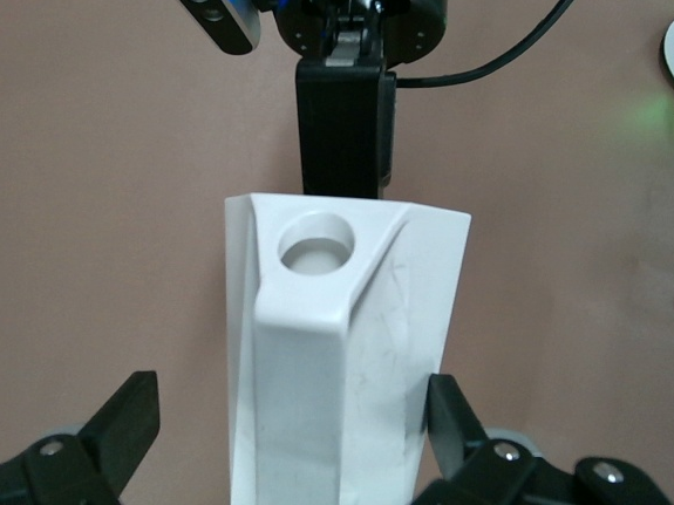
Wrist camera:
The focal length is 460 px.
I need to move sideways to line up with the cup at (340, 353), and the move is 16 mm to the right.
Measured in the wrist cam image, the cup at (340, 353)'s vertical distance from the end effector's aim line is 33 mm up.
